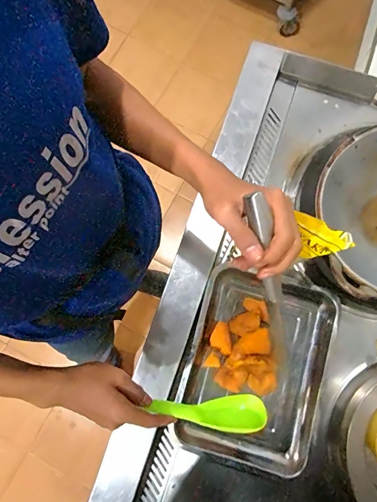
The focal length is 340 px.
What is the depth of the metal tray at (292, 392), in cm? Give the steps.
Edges: (286, 277), (240, 463)
Physical size ≈ 35.9 cm
Size in pixels = √((286 − 240)² + (463 − 277)²) = 192 px
Distance = focal length × physical size / size in pixels = 340 × 35.9 / 192 = 63.6 cm
